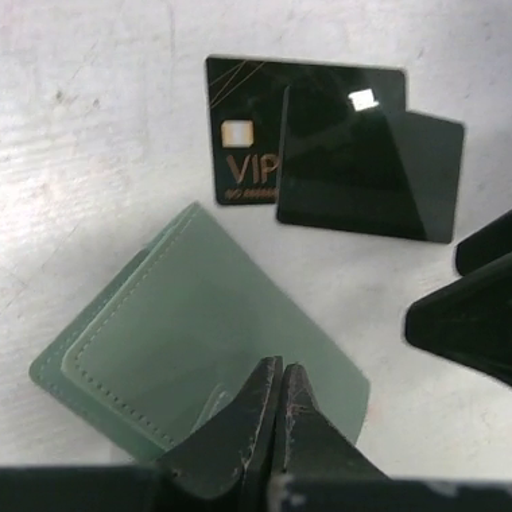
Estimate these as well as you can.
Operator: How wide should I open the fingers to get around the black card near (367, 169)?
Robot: about 2.0 inches
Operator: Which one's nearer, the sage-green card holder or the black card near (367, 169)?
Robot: the sage-green card holder
